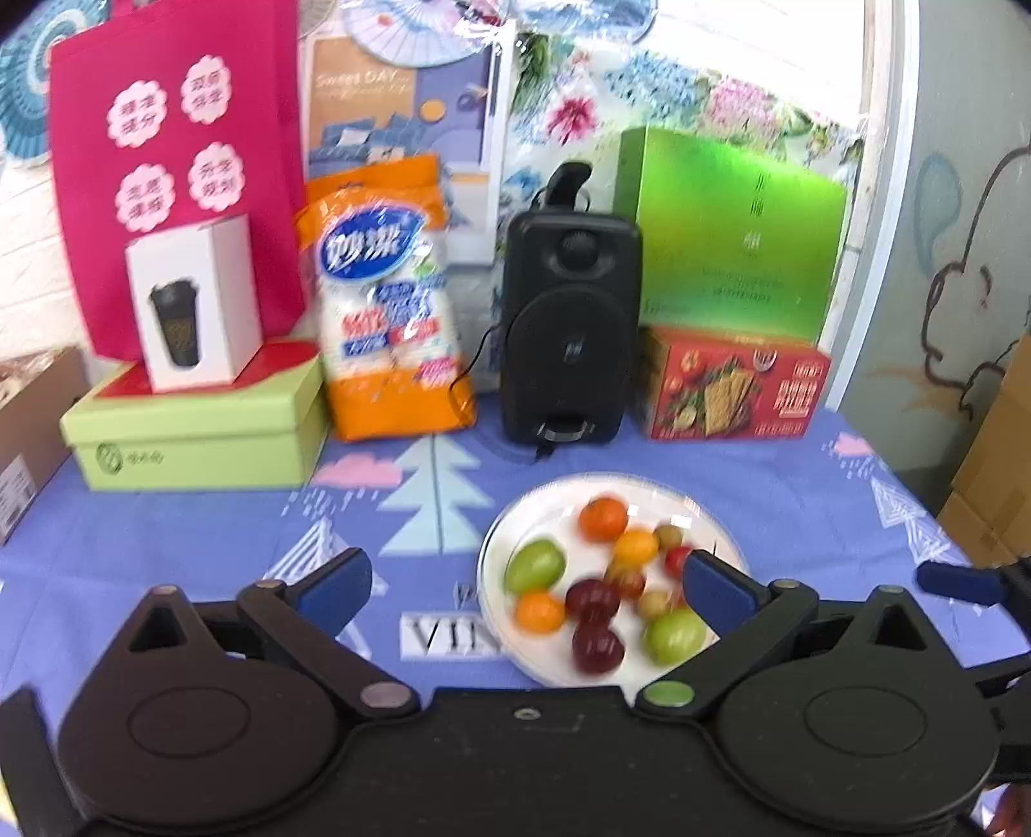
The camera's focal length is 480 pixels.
Query: Would making a life-size cutout of the orange at (x=539, y=611) as large as the black speaker really is require scaling it down?
a: yes
b: no
Result: b: no
Query: Centered and lined up on top of the orange at (x=539, y=611), would the black speaker extend past both ends of it?
a: no
b: yes
Result: b: yes
